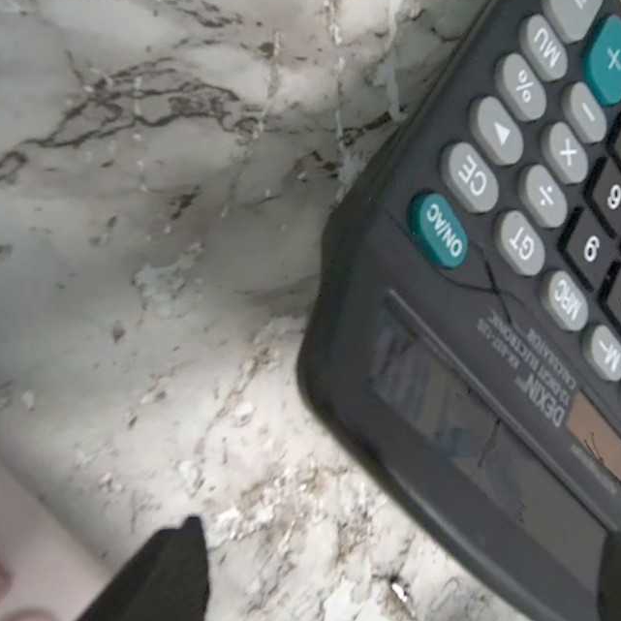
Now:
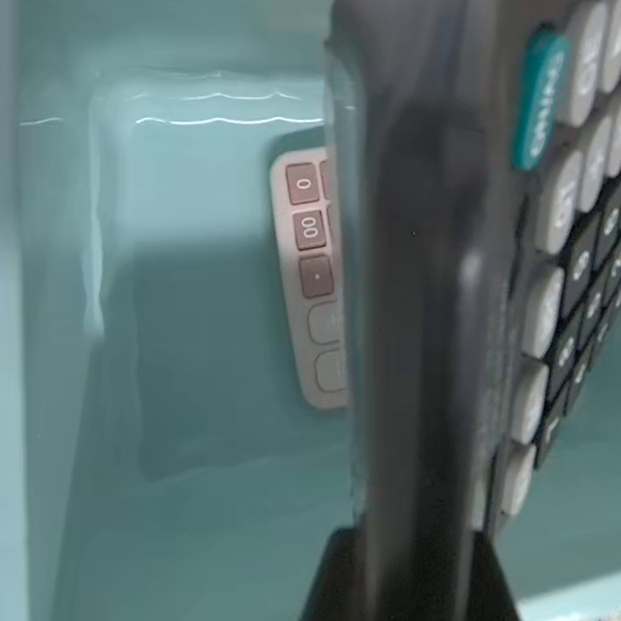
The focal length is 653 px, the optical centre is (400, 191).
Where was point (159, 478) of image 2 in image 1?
out of view
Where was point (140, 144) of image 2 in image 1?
out of view
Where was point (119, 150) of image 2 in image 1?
out of view
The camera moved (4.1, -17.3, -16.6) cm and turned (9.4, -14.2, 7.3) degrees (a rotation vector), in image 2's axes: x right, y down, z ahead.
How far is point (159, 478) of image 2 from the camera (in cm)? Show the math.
Match in image 1: out of view, so can't triangulate
Depth ≈ 29.0 cm
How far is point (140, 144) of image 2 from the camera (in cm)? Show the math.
Match in image 1: out of view, so can't triangulate
Depth ≈ 30.7 cm
